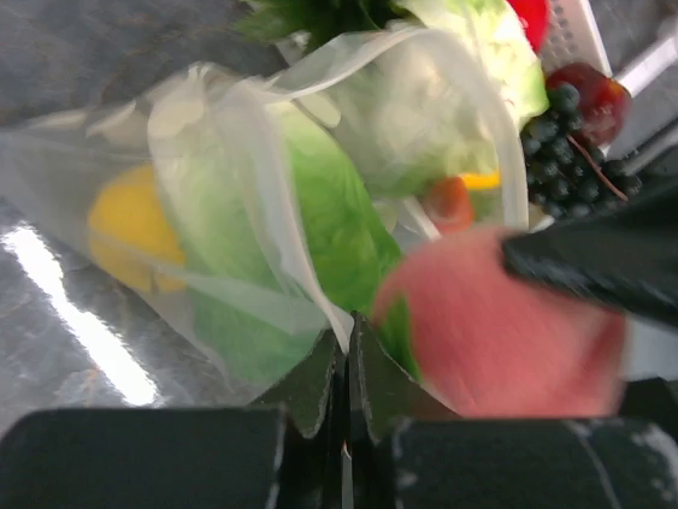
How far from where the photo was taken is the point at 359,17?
0.847ft

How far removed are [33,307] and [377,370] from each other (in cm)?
29.4

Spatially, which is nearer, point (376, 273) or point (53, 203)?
point (376, 273)

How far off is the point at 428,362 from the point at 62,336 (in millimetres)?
289

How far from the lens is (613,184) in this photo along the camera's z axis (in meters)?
0.35

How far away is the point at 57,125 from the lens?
30.3cm

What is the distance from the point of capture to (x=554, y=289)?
11.6cm

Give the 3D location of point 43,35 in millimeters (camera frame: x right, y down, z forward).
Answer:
(-180, -134, 295)

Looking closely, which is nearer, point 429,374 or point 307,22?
point 429,374

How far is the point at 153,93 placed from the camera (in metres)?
0.33

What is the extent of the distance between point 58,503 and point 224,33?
0.36 metres

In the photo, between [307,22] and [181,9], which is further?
[181,9]

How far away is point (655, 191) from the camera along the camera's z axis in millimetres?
122

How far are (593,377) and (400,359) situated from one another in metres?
0.05

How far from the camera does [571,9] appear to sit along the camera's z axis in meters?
0.39

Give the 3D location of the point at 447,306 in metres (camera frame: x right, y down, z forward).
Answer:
(0.028, 0.014, 0.122)

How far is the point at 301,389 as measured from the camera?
0.09m
